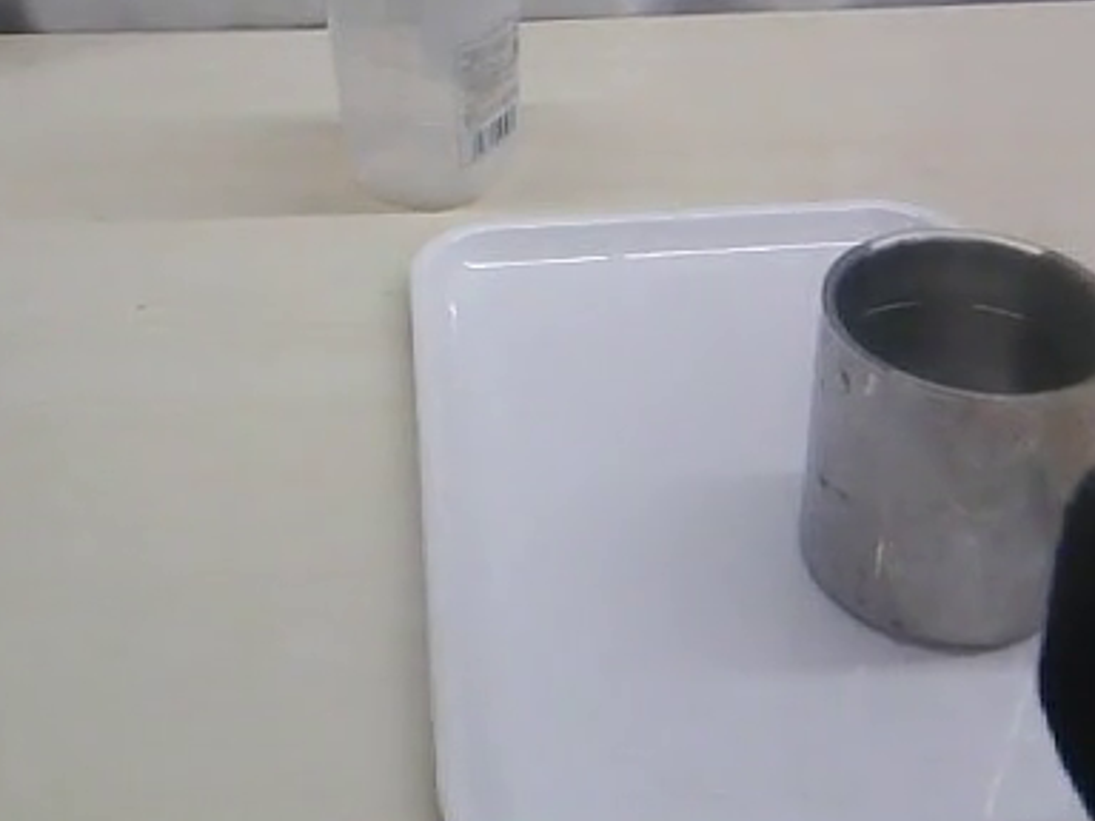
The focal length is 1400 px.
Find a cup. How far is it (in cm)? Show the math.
Position in the image: (965, 437)
Edges: (935, 644), (986, 237)
Span in pixels = √((986 - 935)² + (644 - 237)²) = 410 px
Real span ≈ 10.2 cm
Distance = focal length × real span / span in pixels = 1400 × 10.2 / 410 = 34.8 cm
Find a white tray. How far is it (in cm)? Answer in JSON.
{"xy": [623, 594], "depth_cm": 36.3}
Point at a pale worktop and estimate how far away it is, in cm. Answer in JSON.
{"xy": [141, 480], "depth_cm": 40.7}
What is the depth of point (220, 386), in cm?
44.3
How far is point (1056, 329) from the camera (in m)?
0.35
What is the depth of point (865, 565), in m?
0.35
